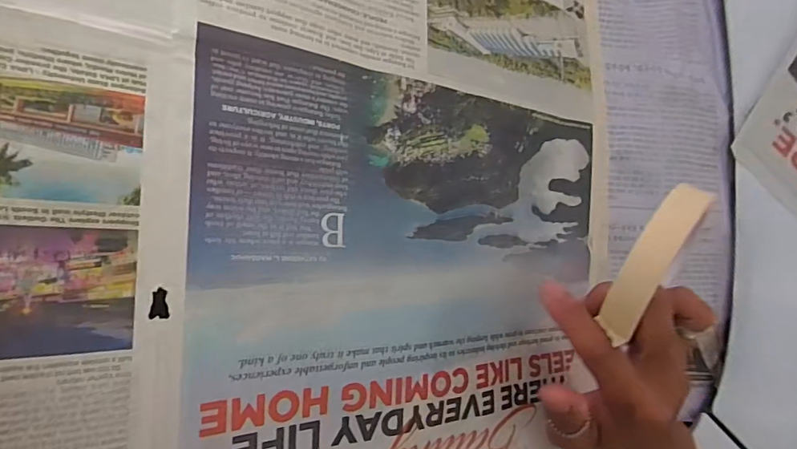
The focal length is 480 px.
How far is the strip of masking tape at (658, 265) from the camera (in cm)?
24.8
